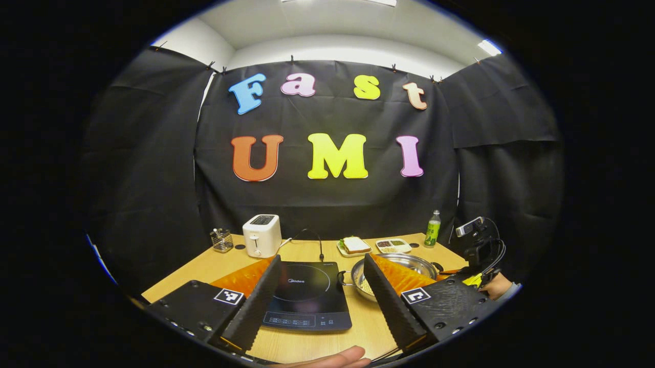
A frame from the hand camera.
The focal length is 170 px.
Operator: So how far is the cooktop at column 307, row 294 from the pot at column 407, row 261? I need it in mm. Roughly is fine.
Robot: 340 mm
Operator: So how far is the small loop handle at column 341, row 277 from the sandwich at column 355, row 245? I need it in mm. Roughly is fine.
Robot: 268 mm
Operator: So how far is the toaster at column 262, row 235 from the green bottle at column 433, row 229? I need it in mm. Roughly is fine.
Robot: 702 mm
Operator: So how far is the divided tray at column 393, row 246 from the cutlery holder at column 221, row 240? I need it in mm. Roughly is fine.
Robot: 737 mm
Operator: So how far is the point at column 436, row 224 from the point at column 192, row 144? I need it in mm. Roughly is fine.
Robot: 1383 mm
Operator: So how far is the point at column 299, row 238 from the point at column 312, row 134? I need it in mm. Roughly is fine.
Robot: 663 mm
